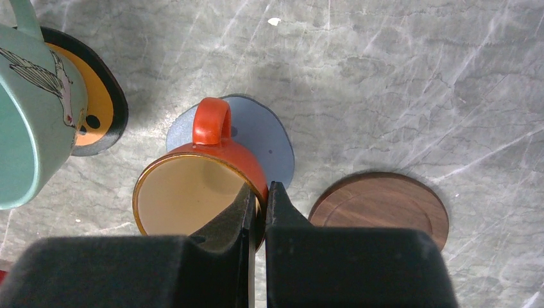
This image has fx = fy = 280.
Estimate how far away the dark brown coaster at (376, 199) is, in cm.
17.2
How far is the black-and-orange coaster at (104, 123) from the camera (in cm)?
17.5
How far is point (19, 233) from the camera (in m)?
0.242
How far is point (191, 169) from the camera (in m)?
0.135
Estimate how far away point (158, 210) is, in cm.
13.6
